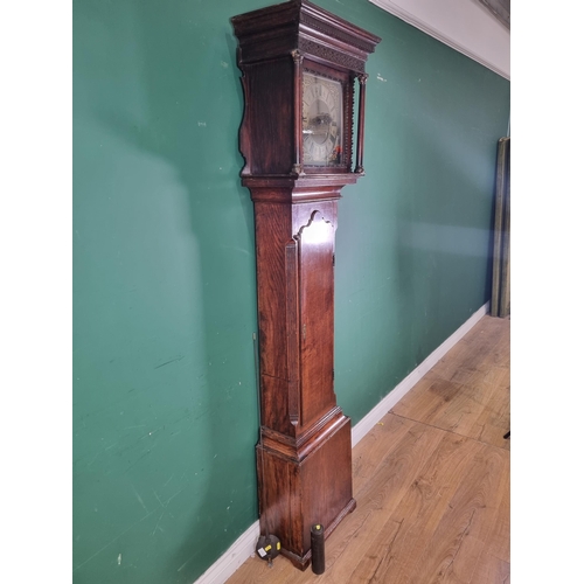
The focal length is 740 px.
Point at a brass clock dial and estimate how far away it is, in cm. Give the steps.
Position in the image: (321, 120)
Endpoints: (320, 76), (324, 165)
Apparent size = √((324 - 320)² + (165 - 76)²) = 89 px
Real size ≈ 29.9 cm
Distance = focal length × real size / apparent size = 740 × 29.9 / 89 = 248.6 cm
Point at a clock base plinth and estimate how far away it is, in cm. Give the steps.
Position in the image: (305, 486)
Endpoints: (283, 554), (339, 411)
Apparent size = √((339 - 283)² + (554 - 411)²) = 154 px
Real size ≈ 57.2 cm
Distance = focal length × real size / apparent size = 740 × 57.2 / 154 = 274.9 cm
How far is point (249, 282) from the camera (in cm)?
266.8
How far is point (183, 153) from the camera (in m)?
2.35
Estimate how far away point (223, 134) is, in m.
2.48
